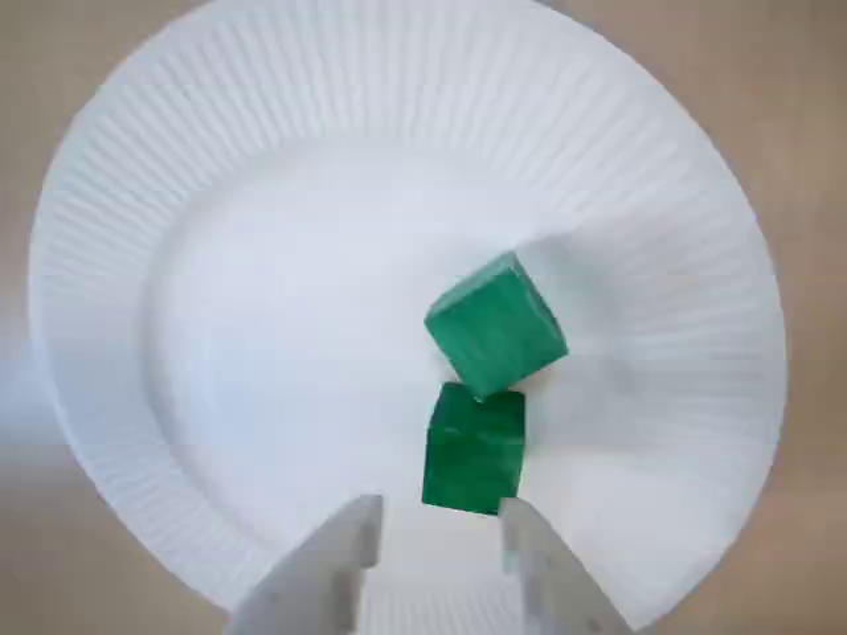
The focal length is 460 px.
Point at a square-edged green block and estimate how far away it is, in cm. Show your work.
Pixel: (474, 439)
Edges: (428, 442), (522, 456)
Size in the image = sqrt((522 - 428)^2 + (456 - 442)^2) = 95 px
Real size: about 2.0 cm
Depth = focal length * real size / size in the image = 460 * 2.0 / 95 = 9.7 cm
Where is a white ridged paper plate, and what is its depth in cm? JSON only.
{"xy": [298, 250], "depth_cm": 11.2}
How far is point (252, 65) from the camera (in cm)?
9.4
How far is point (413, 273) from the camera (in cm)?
10.9
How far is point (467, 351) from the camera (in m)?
0.096
